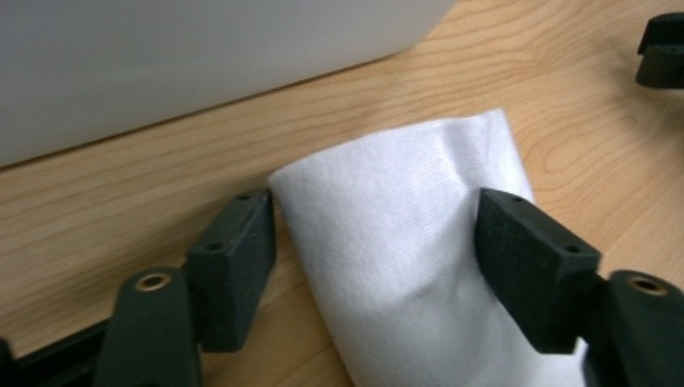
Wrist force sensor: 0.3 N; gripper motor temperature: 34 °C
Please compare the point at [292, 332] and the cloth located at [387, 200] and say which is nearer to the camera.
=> The cloth located at [387, 200]
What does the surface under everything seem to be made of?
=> It seems to be made of wood, or something with a wood-grain finish.
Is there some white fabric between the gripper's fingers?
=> Yes, there is white fabric between the gripper's fingers.
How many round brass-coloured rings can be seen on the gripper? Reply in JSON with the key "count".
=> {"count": 2}
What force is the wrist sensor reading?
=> The wrist force sensor is reading 0.3 N.
